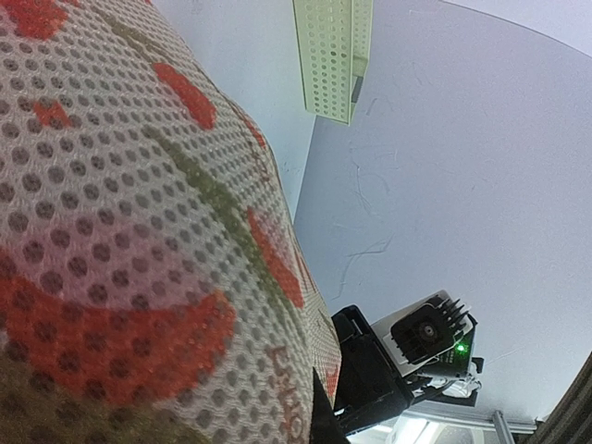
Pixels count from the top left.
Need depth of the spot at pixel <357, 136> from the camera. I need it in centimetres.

66.4 centimetres.

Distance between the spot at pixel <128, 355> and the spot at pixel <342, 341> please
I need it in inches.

8.1 inches or so.

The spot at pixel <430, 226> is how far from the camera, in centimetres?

Approximately 65.6 centimetres.

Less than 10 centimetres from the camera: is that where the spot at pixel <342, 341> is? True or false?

False

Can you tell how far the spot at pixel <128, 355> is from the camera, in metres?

It's about 0.044 metres away.

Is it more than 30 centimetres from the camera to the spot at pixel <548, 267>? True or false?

True

